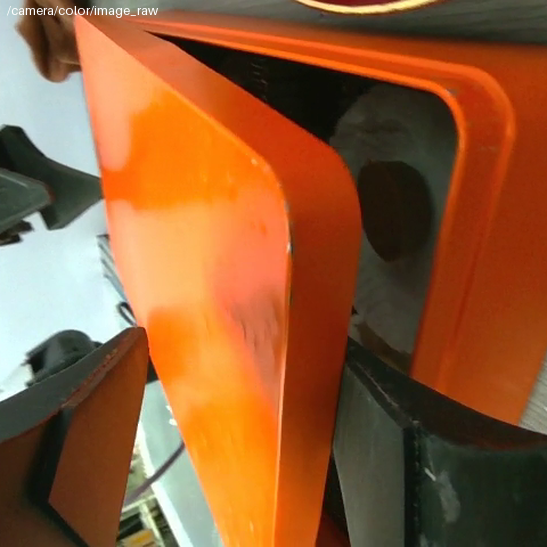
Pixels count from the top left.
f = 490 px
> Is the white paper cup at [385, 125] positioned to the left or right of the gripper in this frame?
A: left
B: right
B
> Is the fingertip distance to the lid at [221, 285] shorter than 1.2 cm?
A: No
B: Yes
A
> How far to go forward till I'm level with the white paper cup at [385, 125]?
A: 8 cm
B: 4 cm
A
